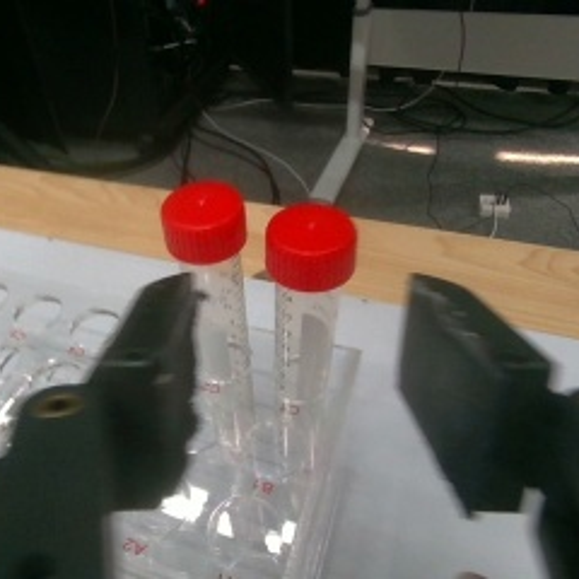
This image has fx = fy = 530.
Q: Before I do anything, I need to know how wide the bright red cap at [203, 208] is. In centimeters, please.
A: 2.0
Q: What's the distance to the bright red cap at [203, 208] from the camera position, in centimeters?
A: 12.6
